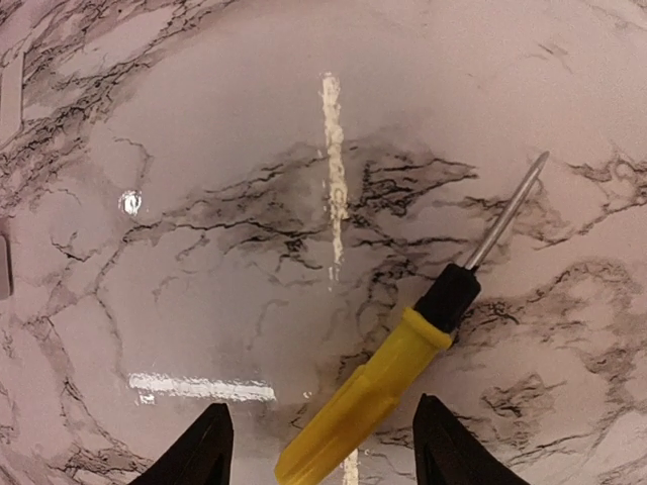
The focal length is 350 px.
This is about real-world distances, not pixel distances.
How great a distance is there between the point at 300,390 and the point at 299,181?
7.4 centimetres

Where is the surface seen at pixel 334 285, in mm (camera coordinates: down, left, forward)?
(15, -6, 116)

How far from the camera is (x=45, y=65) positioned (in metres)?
0.139

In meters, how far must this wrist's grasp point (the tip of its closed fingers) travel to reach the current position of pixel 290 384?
0.027

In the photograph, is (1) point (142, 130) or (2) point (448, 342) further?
(1) point (142, 130)

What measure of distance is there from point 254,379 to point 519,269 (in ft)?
0.337

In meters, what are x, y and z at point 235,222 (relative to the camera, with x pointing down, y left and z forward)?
(-0.006, 0.028, 0.121)

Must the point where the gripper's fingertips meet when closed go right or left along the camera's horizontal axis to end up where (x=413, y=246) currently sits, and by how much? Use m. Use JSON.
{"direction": "right", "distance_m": 0.030}

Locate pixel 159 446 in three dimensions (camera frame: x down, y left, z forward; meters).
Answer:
(0.092, 0.070, 0.127)

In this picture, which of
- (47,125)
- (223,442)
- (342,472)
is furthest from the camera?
(47,125)

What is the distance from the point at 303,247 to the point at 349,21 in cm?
8.7

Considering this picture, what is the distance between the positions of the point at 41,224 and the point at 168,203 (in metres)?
0.081

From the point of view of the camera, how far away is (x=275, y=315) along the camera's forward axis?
0.119m

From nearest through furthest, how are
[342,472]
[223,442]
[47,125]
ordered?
1. [223,442]
2. [342,472]
3. [47,125]

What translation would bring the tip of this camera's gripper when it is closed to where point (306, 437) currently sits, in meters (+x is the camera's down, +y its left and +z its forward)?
(0.015, 0.005, 0.011)

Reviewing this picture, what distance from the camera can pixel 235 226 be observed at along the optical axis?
0.398 ft

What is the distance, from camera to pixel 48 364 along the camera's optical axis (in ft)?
0.450

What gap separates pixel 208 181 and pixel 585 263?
14.4 cm

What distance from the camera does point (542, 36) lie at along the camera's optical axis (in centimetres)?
10.4

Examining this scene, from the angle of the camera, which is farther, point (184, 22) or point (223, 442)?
point (184, 22)

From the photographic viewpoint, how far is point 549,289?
4.13 inches

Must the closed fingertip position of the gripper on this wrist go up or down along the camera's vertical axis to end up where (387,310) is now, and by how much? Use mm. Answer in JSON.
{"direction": "up", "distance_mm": 28}

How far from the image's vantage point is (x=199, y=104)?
12.4cm

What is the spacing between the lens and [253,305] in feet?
0.394

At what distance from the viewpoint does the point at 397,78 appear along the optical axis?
11.3 centimetres

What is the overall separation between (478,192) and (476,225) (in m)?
0.011

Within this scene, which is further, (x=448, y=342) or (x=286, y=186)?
(x=286, y=186)
